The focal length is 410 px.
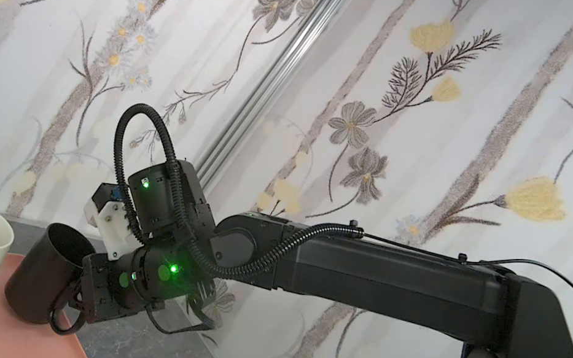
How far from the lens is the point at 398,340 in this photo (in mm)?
787

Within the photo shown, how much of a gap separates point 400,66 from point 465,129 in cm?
17.5

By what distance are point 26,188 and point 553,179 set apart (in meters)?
0.896

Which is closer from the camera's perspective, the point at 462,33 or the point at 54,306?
the point at 54,306

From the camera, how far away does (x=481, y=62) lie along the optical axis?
0.850 meters

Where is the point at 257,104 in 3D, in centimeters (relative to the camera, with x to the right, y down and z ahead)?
(-7.7, -16.9, 99.5)

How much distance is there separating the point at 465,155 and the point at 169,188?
0.604 meters

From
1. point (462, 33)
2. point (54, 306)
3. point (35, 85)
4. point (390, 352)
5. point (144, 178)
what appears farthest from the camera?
point (462, 33)

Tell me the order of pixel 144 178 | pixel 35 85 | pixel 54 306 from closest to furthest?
pixel 144 178 → pixel 54 306 → pixel 35 85

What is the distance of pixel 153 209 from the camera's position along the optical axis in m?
0.390

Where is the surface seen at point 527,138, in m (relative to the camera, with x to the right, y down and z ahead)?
(0.388, -0.067, 0.793)

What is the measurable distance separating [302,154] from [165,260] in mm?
582

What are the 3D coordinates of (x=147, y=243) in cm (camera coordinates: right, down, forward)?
(-14.4, 6.2, 40.5)

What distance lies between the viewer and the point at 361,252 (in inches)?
15.53

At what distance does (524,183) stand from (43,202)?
0.851 meters

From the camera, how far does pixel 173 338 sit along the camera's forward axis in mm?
747

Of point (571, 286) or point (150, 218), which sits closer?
point (150, 218)

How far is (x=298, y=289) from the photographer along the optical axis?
39.0 cm

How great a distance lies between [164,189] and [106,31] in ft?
1.321

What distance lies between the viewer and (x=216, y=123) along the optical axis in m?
0.979

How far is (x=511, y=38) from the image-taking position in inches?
33.07

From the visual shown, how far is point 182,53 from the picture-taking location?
2.613ft

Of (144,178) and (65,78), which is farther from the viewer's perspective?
(65,78)
